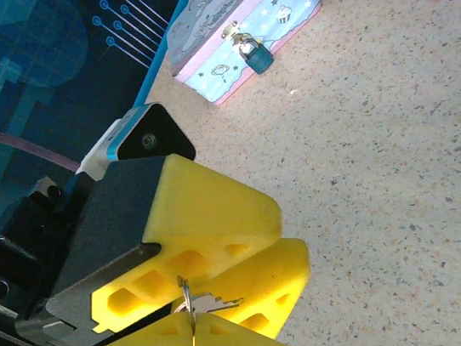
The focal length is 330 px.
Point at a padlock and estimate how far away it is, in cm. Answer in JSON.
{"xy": [259, 59], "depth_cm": 38.7}
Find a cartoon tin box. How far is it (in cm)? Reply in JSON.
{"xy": [207, 59], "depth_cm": 39.2}
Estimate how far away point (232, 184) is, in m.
0.10
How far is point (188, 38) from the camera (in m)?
0.42
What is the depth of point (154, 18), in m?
0.72
